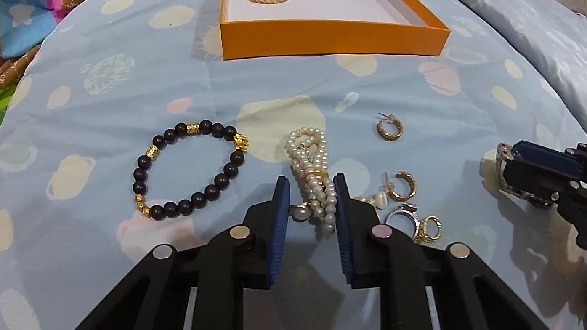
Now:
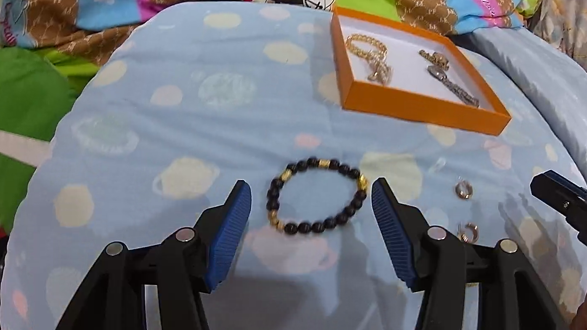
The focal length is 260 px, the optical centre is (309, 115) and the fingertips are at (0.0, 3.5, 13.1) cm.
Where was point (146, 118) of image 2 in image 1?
[43, 126]
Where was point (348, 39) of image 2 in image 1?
out of view
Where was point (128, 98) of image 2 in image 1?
[30, 111]
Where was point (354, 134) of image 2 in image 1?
[238, 85]
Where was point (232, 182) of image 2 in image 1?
[105, 171]
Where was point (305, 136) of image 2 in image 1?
[178, 101]
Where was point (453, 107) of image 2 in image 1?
[369, 27]
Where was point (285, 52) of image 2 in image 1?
[171, 16]
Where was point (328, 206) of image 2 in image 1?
[200, 178]
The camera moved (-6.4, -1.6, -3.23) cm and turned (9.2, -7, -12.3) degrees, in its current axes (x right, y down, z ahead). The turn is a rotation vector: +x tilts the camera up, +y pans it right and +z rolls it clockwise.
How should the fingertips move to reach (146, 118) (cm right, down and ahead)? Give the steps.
Match in image 1: (43, 126)
Lens distortion: too large to triangulate
Depth: about 18.0 cm
Right of the camera: about -13.1 cm
Down from the camera: about 0.2 cm
From the fingertips = (right, down, depth) - fingertips = (-13.1, 0.2, 18.0) - (0.0, 3.5, 13.1) = (-13.1, -3.3, 4.9) cm
Would the fingertips close on that exact spot? no
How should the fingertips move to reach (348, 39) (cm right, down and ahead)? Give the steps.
Match in image 1: out of view, so can't triangulate
Depth: about 33.5 cm
Right of the camera: about 5.3 cm
Down from the camera: about -10.1 cm
From the fingertips = (right, down, depth) - fingertips = (5.3, -10.1, 33.5) - (0.0, 3.5, 13.1) = (5.3, -13.6, 20.4) cm
Would the fingertips close on that exact spot? no
